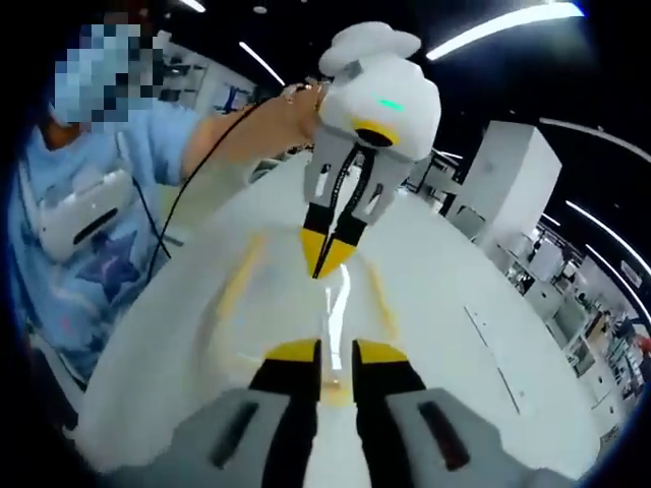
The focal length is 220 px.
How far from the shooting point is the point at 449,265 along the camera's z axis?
61.6 cm

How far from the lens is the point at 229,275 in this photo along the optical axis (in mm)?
261

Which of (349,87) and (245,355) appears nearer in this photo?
(349,87)

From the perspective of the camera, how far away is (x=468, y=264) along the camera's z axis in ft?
2.381

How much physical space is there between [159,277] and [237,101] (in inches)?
234.09

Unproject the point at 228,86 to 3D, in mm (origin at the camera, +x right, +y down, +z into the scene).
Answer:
(-2644, -3869, 3573)

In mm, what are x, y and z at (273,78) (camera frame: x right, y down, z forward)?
(-1711, -4451, 4173)

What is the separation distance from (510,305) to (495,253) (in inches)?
100.24

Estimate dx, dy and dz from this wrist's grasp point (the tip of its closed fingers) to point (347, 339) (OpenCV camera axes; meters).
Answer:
(0.001, 0.058, 0.119)

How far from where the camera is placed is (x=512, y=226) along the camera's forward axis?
90.52 inches

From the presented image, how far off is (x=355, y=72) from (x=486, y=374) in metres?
0.431

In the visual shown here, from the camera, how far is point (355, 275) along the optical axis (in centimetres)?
37.8

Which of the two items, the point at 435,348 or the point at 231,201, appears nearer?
the point at 435,348

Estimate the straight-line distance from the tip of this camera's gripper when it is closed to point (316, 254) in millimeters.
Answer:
78

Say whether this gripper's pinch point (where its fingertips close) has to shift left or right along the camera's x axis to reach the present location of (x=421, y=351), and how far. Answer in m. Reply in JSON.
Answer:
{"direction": "right", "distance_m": 0.110}

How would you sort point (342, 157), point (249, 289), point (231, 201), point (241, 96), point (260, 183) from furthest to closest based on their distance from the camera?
point (241, 96) > point (260, 183) > point (231, 201) > point (249, 289) > point (342, 157)

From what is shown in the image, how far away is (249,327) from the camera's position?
0.682ft

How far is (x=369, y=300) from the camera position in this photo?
1.088 feet

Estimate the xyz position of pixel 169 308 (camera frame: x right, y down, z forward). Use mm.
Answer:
(-186, 68, 175)

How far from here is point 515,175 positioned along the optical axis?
2.000m

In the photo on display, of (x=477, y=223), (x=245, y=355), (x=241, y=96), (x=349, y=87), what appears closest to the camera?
(x=349, y=87)

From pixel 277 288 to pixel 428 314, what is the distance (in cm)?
26.8

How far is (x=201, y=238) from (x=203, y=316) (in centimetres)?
15.6

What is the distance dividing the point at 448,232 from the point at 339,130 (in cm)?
110.2

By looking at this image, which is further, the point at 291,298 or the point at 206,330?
the point at 291,298

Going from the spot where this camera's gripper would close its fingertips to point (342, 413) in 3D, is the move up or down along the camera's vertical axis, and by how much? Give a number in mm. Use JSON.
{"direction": "down", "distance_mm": 104}

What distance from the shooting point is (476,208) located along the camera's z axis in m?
2.681
